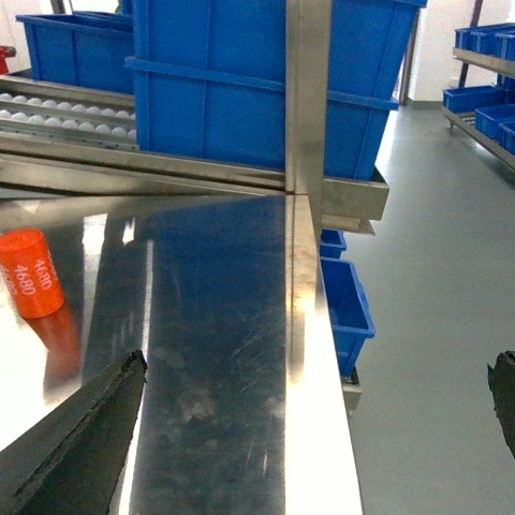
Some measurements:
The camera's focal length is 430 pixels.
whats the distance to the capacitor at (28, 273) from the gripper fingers 41.1 cm.
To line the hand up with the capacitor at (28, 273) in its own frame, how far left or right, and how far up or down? Left: 26.1 cm / down: 14.8 cm.
